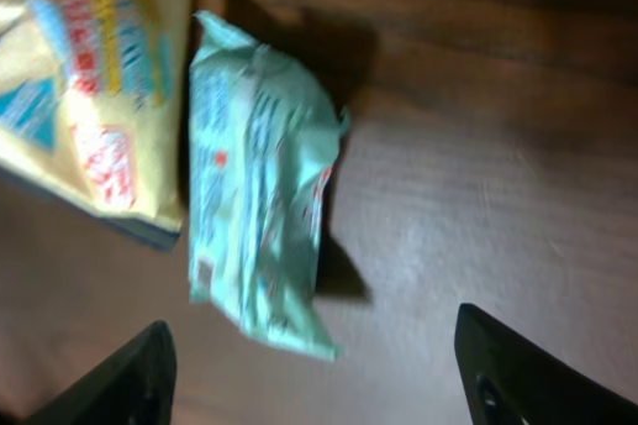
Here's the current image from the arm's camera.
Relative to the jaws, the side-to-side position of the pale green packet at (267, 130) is 0.012 metres left.
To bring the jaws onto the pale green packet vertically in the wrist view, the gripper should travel 0.039 metres up.
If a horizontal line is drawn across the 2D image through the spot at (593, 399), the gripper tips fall above it.
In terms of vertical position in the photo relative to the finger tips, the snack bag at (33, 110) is further up.
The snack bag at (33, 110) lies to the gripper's left.
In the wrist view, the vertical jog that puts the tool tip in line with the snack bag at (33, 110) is 0.037 metres up.
